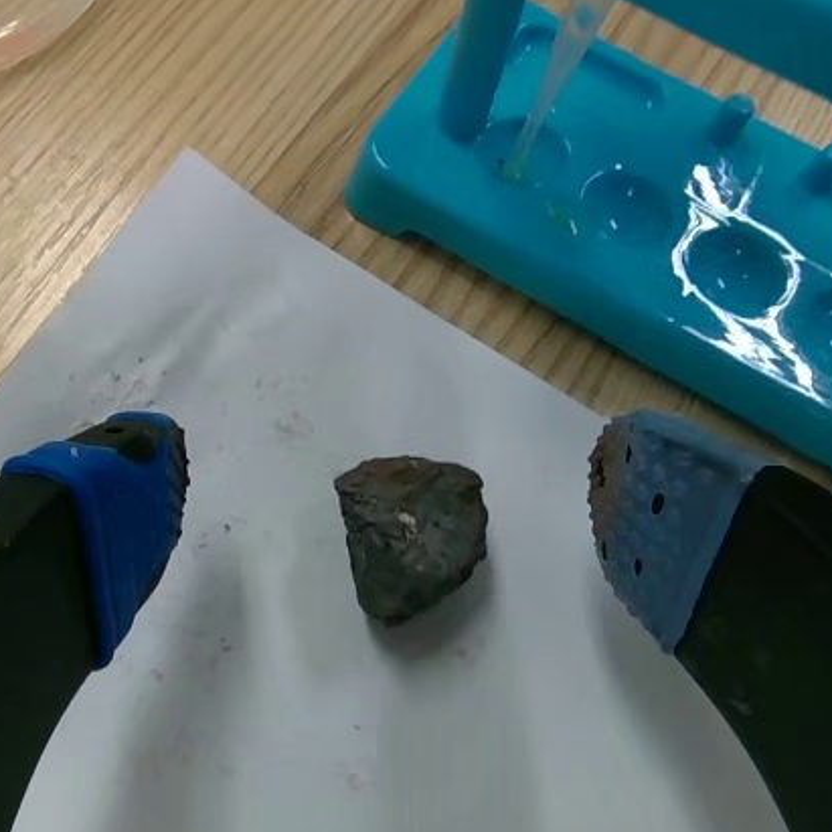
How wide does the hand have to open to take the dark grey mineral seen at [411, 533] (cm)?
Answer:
2.3
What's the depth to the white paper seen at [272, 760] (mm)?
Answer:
123
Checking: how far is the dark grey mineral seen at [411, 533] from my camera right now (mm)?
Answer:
124
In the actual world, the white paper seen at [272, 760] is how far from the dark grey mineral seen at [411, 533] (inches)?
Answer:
1.6
